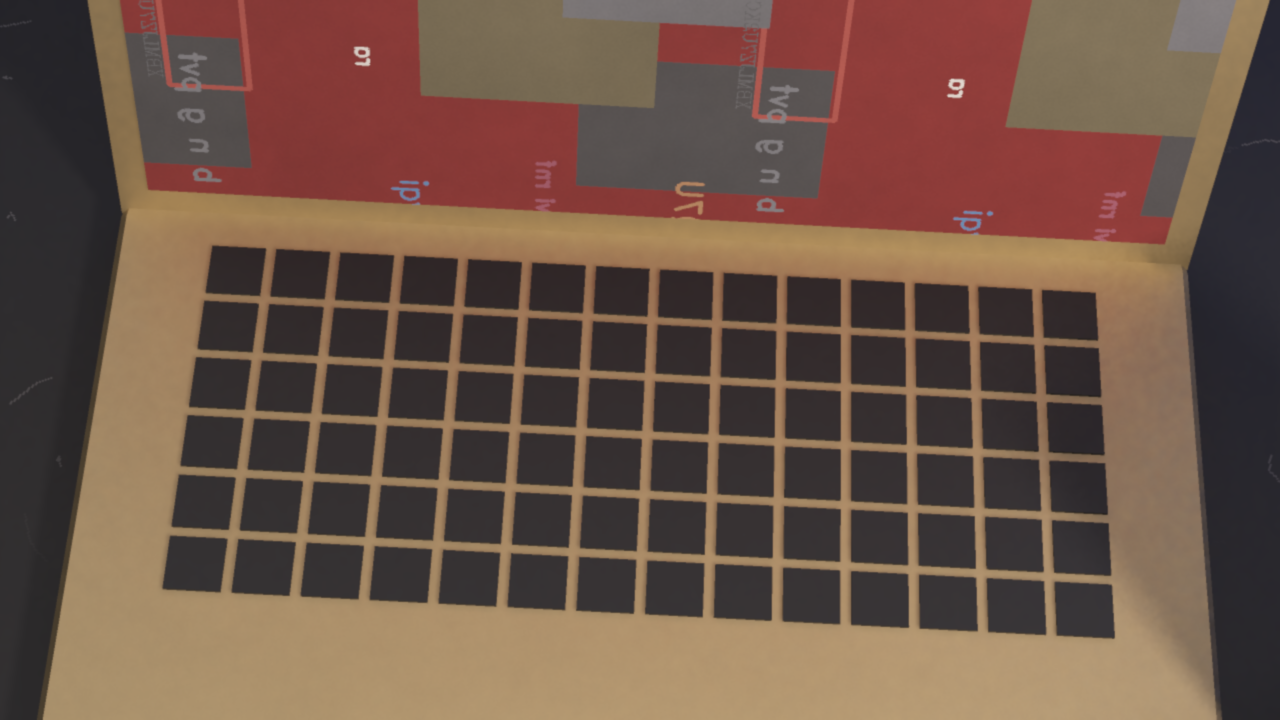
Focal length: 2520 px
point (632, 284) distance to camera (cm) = 74.5
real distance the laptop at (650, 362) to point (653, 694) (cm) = 10.3
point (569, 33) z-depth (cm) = 69.4
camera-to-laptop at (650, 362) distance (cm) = 73.3
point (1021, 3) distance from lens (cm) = 68.0
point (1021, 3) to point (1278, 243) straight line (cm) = 14.7
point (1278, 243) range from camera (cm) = 77.6
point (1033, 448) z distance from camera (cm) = 72.3
